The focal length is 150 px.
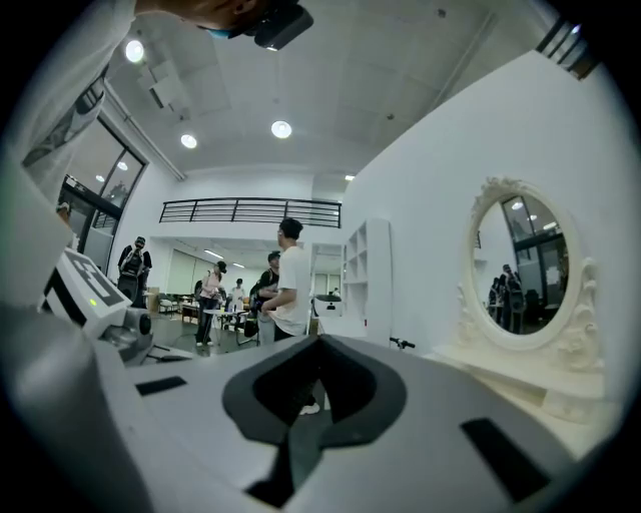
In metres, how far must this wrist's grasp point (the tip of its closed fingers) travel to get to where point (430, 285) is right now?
1.054

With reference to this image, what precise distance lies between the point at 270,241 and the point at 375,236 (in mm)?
3040

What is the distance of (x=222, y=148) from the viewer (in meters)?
3.632

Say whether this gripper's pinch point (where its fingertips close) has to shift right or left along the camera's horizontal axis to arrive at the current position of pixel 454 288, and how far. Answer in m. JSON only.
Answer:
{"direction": "right", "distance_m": 0.733}

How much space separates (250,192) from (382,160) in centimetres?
384.3

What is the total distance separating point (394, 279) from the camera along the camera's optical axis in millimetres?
1326

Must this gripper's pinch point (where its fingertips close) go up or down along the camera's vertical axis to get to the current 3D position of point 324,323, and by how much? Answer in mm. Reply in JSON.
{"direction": "down", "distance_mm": 742}

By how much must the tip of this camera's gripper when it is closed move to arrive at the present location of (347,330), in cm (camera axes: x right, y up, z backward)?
(25.7, -69.0, -133.7)

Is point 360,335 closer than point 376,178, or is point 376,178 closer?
point 360,335

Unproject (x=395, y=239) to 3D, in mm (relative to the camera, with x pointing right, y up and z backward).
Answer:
(699, 167, -1369)

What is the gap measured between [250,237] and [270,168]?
2354mm

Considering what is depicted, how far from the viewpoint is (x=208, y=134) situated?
3.179 metres

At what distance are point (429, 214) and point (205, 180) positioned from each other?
627.5 cm

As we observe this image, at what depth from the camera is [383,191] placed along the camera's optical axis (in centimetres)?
165.9

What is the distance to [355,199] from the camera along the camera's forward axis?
274.8 centimetres

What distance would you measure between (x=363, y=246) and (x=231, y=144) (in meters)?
5.016

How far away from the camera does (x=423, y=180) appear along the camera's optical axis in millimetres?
959

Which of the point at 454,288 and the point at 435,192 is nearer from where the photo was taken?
the point at 454,288

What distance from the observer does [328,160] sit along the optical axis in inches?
165.81

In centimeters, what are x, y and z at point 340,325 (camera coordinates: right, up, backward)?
(20.0, -77.7, -163.9)

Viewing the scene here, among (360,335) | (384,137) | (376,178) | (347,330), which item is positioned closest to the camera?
(360,335)

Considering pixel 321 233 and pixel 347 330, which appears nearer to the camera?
pixel 347 330

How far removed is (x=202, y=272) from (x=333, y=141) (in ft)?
24.323

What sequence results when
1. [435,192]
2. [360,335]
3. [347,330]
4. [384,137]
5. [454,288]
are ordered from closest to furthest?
[454,288] < [435,192] < [360,335] < [347,330] < [384,137]

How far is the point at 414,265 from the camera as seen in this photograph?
1.059m

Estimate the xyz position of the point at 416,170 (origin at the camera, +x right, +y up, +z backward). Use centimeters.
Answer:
(77.6, 71.7, -103.7)

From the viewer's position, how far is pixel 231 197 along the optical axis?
3956 millimetres
